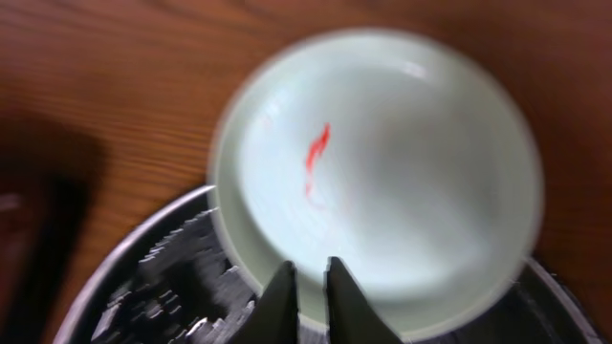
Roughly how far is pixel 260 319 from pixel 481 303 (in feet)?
0.569

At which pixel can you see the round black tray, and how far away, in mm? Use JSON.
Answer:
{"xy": [143, 281], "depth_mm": 221}

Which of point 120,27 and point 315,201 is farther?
point 120,27

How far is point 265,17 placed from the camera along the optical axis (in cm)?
24.9

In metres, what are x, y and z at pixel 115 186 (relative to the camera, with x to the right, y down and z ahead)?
(-0.147, 0.013, 0.240)

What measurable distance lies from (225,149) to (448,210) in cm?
14.5

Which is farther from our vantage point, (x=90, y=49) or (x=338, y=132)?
(x=90, y=49)

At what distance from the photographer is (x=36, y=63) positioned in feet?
0.879

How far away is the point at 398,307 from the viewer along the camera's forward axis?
193 mm

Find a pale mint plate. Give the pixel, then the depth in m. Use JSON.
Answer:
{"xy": [383, 182], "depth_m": 0.196}

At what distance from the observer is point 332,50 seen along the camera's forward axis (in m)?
0.201

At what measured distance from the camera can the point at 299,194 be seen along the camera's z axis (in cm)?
20.0

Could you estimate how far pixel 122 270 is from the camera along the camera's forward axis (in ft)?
0.718

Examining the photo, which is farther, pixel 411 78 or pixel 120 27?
pixel 120 27

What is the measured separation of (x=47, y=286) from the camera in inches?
8.45

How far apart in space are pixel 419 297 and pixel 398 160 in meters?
0.087

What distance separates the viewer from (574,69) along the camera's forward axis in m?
0.216

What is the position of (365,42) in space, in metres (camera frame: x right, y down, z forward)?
(0.041, -0.083, 0.201)
